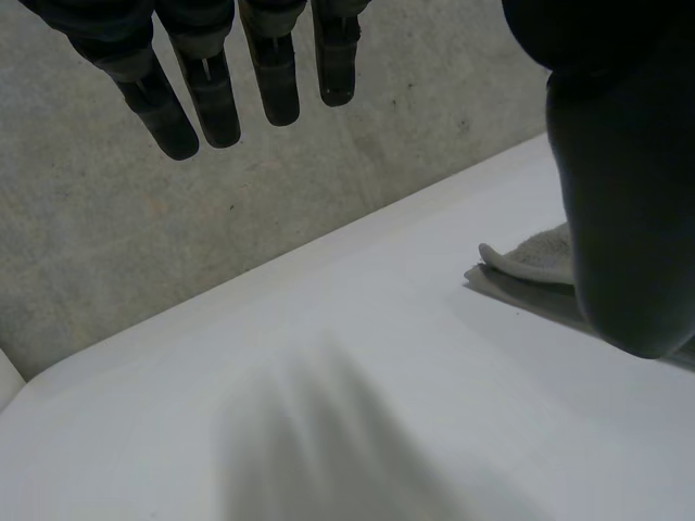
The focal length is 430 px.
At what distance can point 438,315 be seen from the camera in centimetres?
34.2

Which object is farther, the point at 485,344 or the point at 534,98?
the point at 534,98

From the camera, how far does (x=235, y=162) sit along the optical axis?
631 mm

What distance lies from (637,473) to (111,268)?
0.631 m

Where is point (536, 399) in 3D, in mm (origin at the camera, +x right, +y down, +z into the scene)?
(100, 72, 226)

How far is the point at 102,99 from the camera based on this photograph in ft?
1.840

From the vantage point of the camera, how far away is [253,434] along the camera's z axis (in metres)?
0.281

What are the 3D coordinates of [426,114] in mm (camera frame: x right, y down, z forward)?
(131, -253, 718)

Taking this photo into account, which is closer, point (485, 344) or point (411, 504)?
point (411, 504)

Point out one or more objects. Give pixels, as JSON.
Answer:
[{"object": "table", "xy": [327, 413]}]

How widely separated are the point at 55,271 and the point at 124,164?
17.5 centimetres

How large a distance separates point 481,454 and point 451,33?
0.699 metres

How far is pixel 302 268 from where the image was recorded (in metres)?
0.579

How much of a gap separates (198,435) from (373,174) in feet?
1.672

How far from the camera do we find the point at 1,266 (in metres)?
0.558

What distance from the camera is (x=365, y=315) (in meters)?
0.388

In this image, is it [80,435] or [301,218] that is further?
[301,218]

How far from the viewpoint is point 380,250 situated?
1.751 ft
